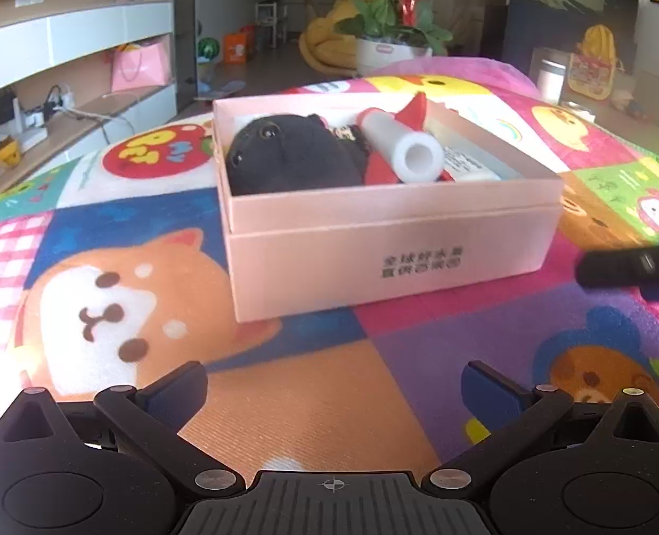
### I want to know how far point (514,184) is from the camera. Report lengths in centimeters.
20.0 centimeters from the camera.

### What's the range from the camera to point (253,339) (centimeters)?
It's 19.3 centimeters away.

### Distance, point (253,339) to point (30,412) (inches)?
5.0 inches or so.

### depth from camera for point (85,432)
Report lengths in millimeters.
Roughly 80 millimeters from the viewpoint.

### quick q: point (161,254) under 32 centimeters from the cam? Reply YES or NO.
YES.

